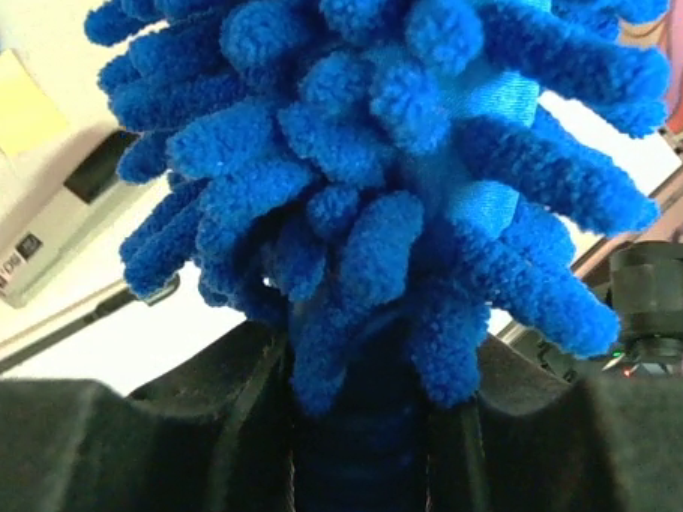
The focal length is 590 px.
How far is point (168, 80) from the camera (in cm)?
9.5
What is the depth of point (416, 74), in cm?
7.5
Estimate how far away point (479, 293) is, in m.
0.082
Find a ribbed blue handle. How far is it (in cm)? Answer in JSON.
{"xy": [361, 454], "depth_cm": 9.2}
